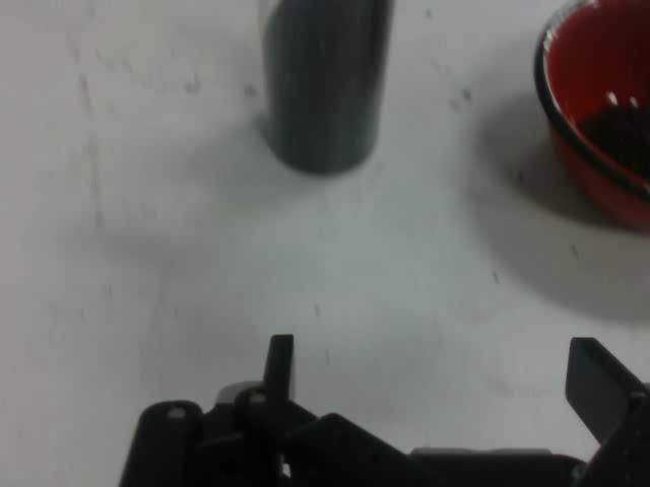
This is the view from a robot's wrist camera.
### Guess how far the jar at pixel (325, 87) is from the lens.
The z-distance from the camera to the jar at pixel (325, 87) is 28.9 centimeters.

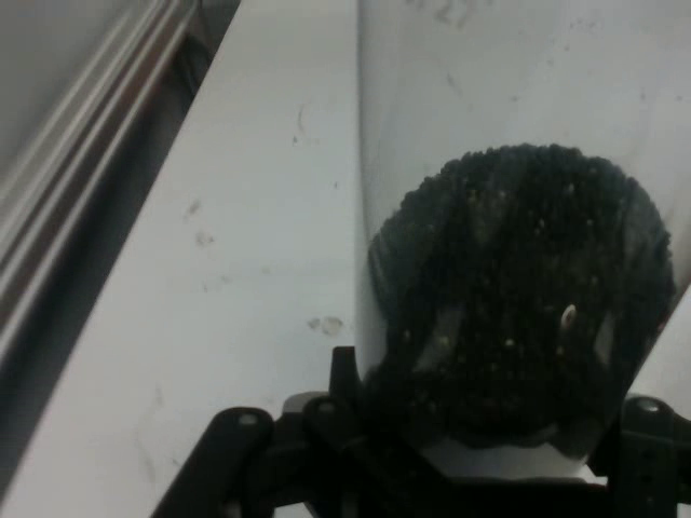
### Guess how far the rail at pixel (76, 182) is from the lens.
The z-distance from the camera to the rail at pixel (76, 182) is 58.4 centimeters.

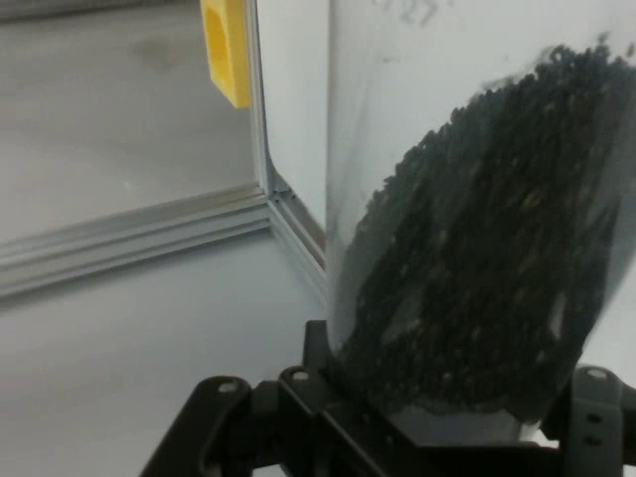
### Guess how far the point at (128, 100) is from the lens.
The z-distance from the camera to the point at (128, 100) is 127.8 centimeters.

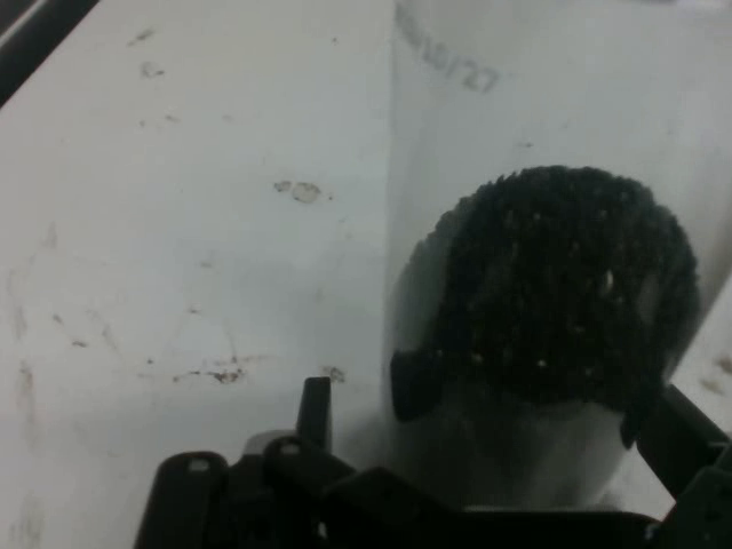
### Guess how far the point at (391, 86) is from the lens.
The z-distance from the camera to the point at (391, 86) is 34.9 centimeters.

